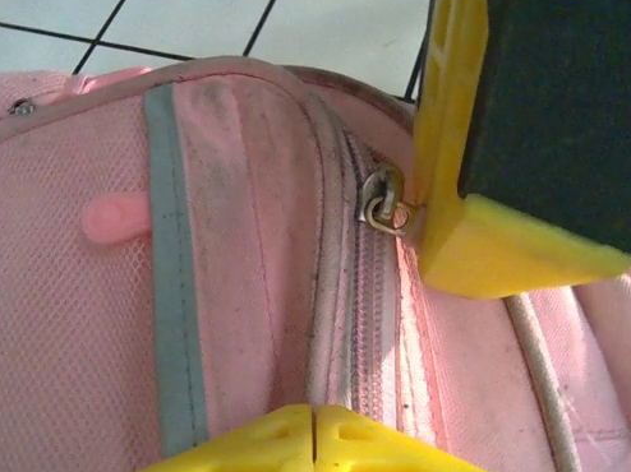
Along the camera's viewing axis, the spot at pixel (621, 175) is 7.3 cm out.
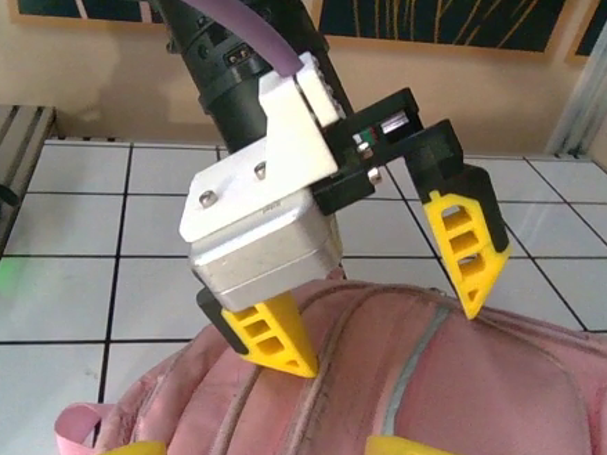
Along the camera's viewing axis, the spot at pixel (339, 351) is 28.4 cm out.
